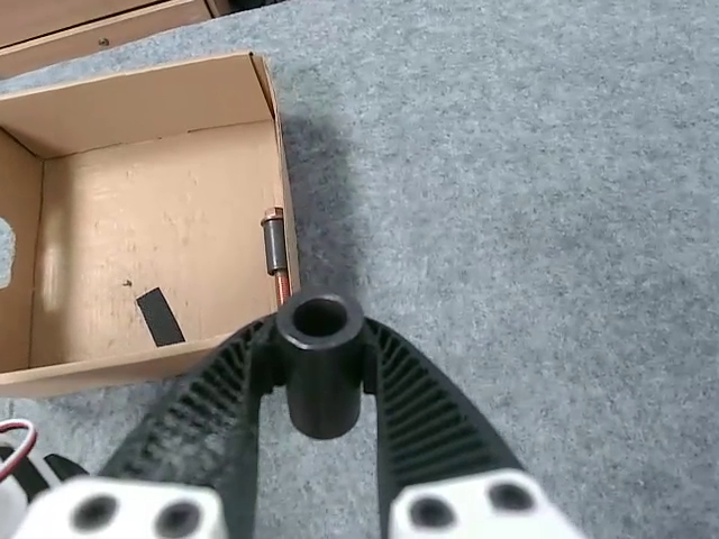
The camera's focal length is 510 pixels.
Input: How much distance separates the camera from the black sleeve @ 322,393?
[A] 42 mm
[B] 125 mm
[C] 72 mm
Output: B
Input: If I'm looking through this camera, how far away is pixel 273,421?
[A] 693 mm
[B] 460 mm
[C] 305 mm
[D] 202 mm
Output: C
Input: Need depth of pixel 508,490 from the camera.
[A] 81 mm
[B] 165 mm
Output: A
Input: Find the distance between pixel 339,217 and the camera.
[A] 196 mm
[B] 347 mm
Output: B
